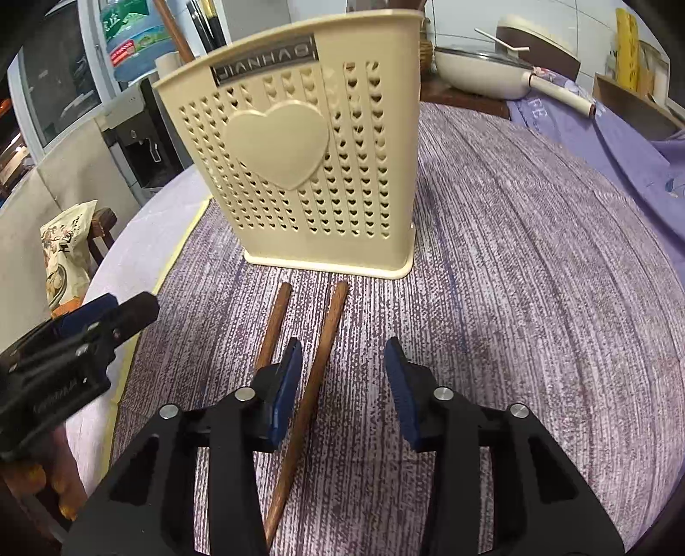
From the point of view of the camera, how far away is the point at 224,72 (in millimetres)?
84

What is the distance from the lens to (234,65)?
3.18 inches

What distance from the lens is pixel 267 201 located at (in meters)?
0.151

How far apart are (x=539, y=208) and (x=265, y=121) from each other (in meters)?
0.252

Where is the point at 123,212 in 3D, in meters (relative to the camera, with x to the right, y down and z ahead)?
(-0.899, -0.259, 0.784)

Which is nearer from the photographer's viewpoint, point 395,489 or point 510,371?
point 395,489

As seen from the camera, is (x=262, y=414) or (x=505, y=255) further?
(x=505, y=255)

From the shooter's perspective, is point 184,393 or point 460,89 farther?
point 460,89

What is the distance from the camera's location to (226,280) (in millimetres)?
198

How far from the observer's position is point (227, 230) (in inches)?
9.36

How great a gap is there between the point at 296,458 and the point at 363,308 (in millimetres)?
99

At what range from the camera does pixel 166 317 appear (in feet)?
0.595

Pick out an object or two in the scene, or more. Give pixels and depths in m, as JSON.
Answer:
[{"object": "counter", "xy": [513, 300], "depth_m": 0.149}, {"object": "beige holder", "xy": [299, 171], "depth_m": 0.126}, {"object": "chopsticks", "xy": [326, 337], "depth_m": 0.152}]

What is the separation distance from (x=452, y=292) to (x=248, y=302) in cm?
14.1

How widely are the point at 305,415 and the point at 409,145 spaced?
0.143m

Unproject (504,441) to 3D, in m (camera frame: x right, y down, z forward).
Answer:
(0.050, 0.051, 0.057)

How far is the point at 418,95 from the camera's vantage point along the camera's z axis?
0.087m

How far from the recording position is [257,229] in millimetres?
177
